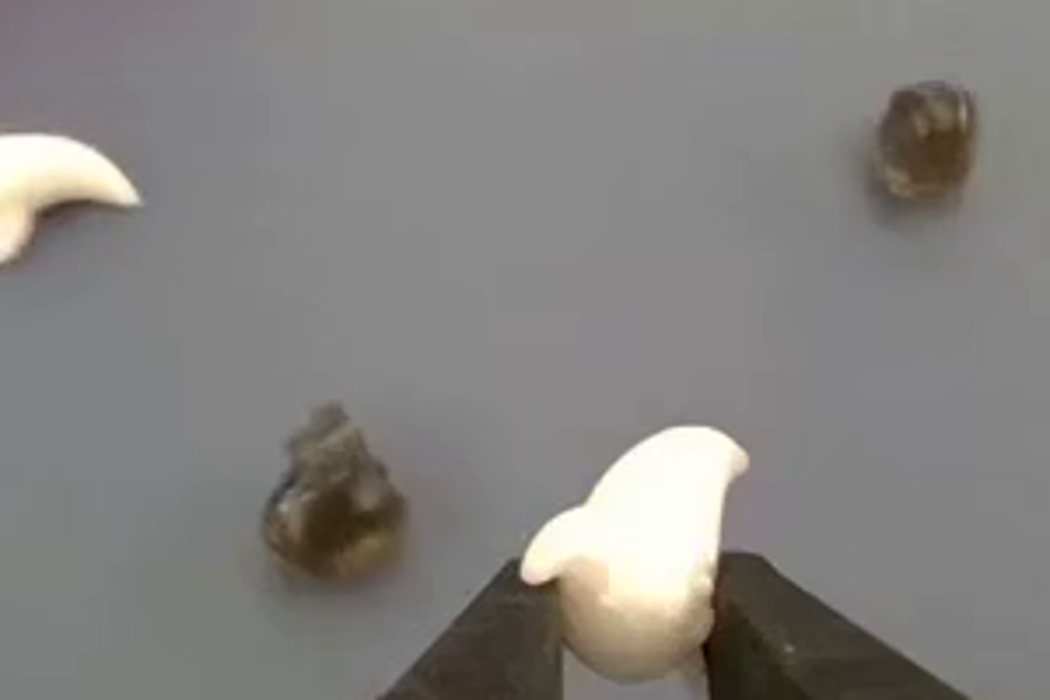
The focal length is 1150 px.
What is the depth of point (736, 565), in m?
0.104
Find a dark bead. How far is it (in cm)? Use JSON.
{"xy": [334, 523], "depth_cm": 16.3}
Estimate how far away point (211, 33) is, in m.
0.218
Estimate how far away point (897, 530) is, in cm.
17.3
